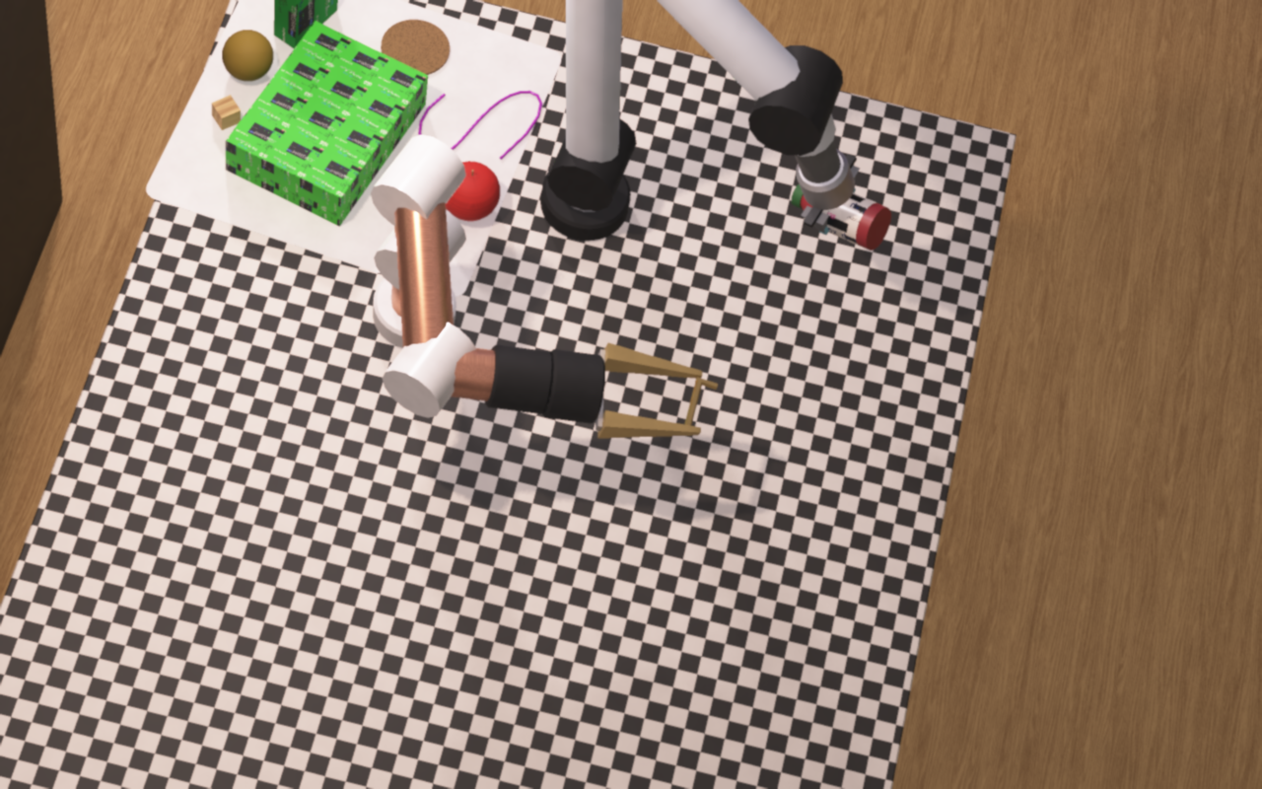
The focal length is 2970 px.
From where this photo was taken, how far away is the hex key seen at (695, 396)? 3.50 m
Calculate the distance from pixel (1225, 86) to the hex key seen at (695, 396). 1.85 m
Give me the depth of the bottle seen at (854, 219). 3.60 m
